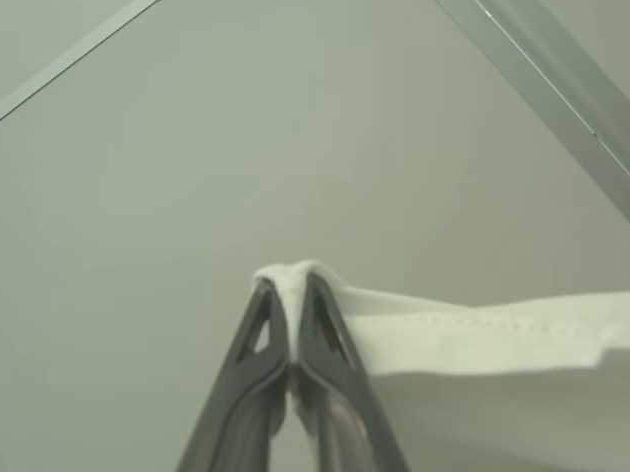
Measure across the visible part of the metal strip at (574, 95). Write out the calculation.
Physical size ≈ 7.8 cm
Endpoints: (544, 122), (602, 72)
Apparent size = sqrt((602 - 544)^2 + (122 - 72)^2) = 77 px
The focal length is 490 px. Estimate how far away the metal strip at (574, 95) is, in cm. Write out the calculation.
Depth = focal length * physical size / apparent size = 490 * 7.8 / 77 = 49.6 cm
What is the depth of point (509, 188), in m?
0.478
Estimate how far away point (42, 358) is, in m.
0.513
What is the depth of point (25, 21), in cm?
56.9
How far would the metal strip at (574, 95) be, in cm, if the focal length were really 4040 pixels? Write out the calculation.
Depth = focal length * physical size / apparent size = 4040 * 7.8 / 77 = 409.2 cm
